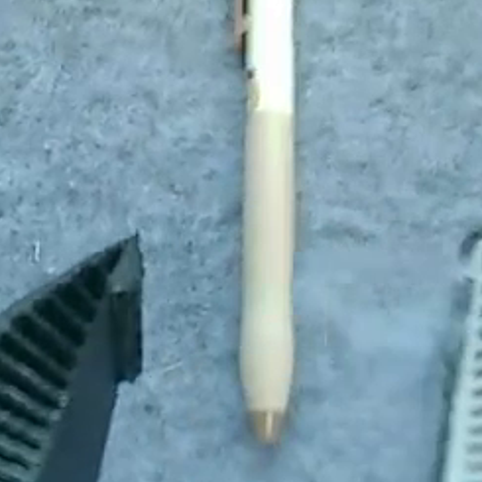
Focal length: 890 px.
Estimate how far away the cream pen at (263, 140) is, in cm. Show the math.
True span ~ 1.0 cm
Edge pixels: (245, 140), (294, 140)
Span in pixels = 294 - 245 = 49 px
Distance = focal length * true span / span in pixels = 890 * 1.0 / 49 = 18.2 cm
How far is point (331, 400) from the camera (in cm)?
17.4
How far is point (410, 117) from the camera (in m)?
0.19
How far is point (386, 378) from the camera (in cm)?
17.4
